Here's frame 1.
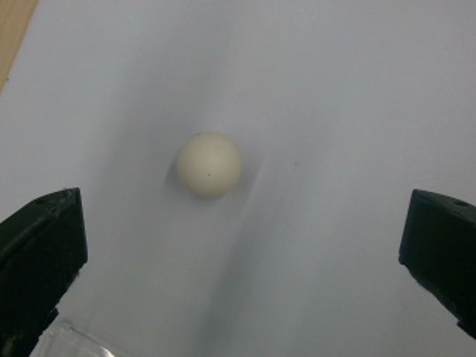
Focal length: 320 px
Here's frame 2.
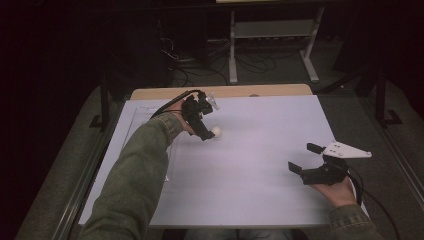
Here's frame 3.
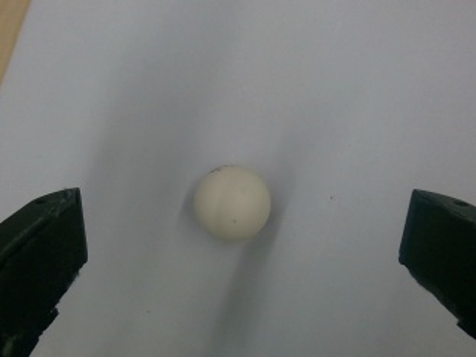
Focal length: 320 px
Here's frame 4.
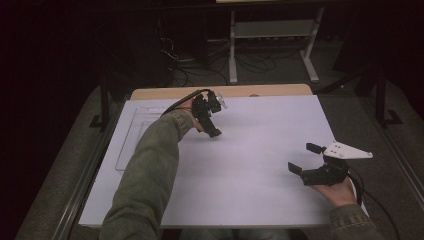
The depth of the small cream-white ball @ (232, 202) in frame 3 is 159 millimeters.
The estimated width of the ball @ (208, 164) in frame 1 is 40 millimeters.
